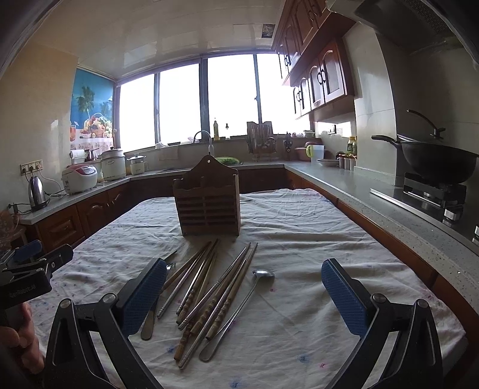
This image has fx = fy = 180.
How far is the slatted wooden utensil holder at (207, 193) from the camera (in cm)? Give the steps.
Real span ~ 14.2 cm
Opposite edges: (174, 197), (239, 194)
Span in the image = sqrt((239 - 174)**2 + (197 - 194)**2) = 65 px
Depth = focal length * real span / span in the image = 180 * 14.2 / 65 = 39.3 cm
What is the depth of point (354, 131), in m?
1.095
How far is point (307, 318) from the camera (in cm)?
17.3
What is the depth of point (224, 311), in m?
0.194
